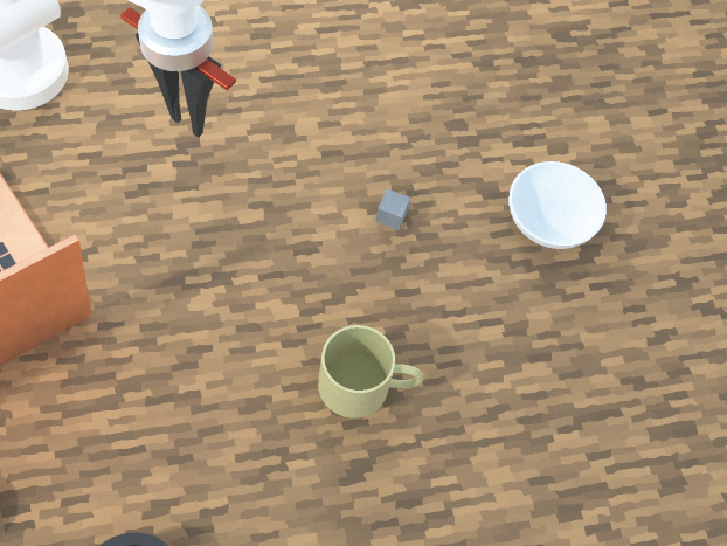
The cube at (393, 209) — depth in feet? About 4.7 feet.
The mug at (360, 370) and the spot at pixel (1, 287): which is further from the camera? The mug at (360, 370).
Measure the mug at (360, 370) to the cube at (393, 209), straight line. Answer in feet. About 0.7 feet.
What's the distance from my viewpoint to the spot at pixel (96, 91) in feet? About 5.0 feet.
Does the spot at pixel (523, 292) fall at a range of less than 9 feet from the camera? Yes.
Estimate the real-world distance between the spot at pixel (541, 75) and the spot at pixel (96, 91). Answer in feet. About 2.0 feet.
Now determine: the spot at pixel (332, 133) or the spot at pixel (332, 388), which is farther from the camera? The spot at pixel (332, 133).
